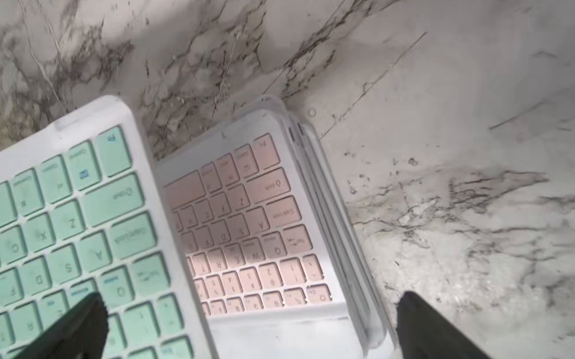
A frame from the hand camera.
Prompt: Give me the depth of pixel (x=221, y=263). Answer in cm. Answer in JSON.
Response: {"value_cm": 21.9}

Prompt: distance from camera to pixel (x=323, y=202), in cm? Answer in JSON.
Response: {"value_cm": 19.4}

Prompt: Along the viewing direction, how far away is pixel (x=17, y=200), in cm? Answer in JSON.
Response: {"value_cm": 12.5}

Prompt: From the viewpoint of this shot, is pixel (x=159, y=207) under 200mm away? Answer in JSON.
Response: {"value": true}

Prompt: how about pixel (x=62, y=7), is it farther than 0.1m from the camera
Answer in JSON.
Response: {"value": true}

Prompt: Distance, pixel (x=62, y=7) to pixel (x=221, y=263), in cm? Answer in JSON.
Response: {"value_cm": 34.6}

